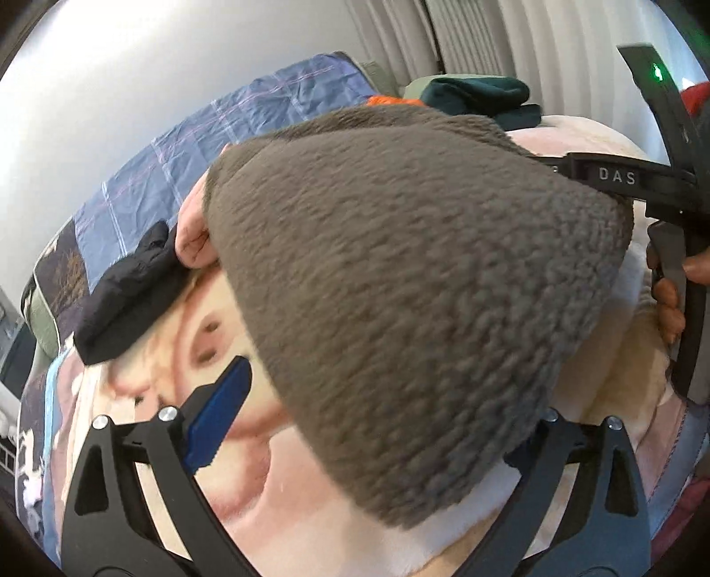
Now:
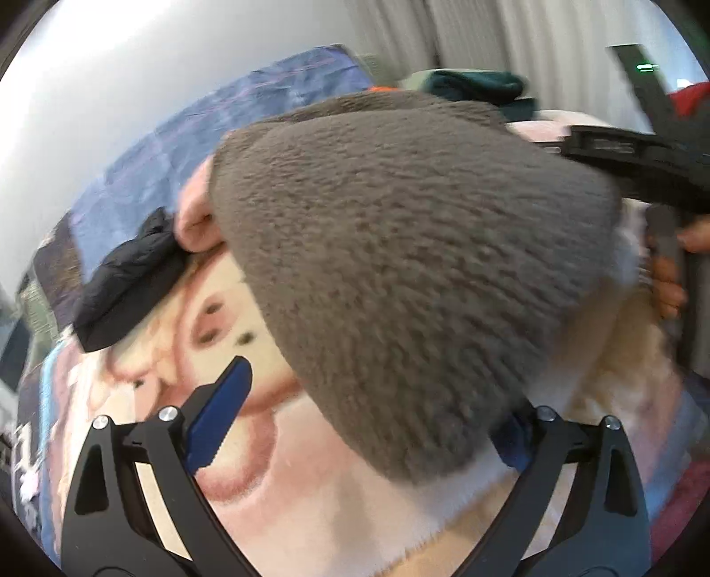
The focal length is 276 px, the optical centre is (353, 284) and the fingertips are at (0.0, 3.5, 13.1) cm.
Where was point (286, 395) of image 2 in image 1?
[280, 422]
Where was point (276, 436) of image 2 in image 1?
[270, 461]
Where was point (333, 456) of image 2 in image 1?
[325, 484]
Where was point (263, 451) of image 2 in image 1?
[257, 475]
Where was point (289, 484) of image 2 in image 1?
[282, 509]
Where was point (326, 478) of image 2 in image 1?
[318, 505]
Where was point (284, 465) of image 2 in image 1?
[278, 490]
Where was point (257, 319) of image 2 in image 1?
[250, 346]
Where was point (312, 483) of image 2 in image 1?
[304, 509]
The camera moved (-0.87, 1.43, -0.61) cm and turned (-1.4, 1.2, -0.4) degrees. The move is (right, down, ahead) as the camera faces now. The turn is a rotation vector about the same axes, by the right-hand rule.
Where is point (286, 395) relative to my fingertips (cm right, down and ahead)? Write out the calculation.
Match in image 1: (280, 422)
Lens distortion: too large to triangulate
Depth by eye ~ 18.9 cm
Right of the camera ~ -5.0 cm
Down from the camera ~ 8.3 cm
Offset = (right, down, depth) - fingertips = (-5.0, 8.3, 18.9) - (0.0, 3.5, 13.1) = (-5.0, 4.8, 5.8) cm
Between the fingers? no
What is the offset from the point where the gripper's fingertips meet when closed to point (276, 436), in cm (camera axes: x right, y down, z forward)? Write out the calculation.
Match in image 1: (270, 461)
Lens distortion: too large to triangulate
Depth by eye ~ 16.6 cm
Right of the camera ~ -5.4 cm
Down from the camera ~ 10.7 cm
Offset = (right, down, depth) - fingertips = (-5.4, 10.7, 16.6) - (0.0, 3.5, 13.1) = (-5.4, 7.2, 3.5) cm
Between the fingers? no
